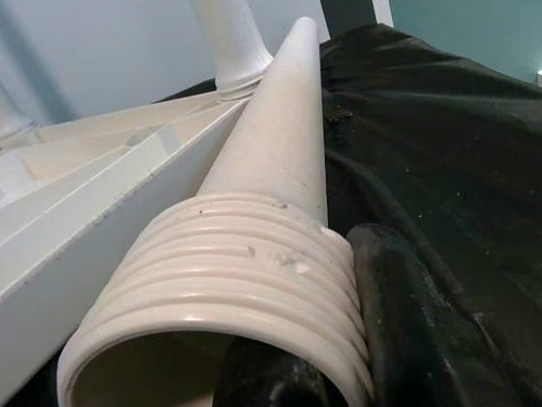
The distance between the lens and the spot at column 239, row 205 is 7 cm.
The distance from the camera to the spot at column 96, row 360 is 7 cm.
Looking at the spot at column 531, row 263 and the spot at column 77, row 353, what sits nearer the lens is the spot at column 77, row 353.
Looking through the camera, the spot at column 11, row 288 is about 11 cm away.
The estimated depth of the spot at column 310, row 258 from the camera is 7 cm.
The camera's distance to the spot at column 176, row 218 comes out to 7 cm.
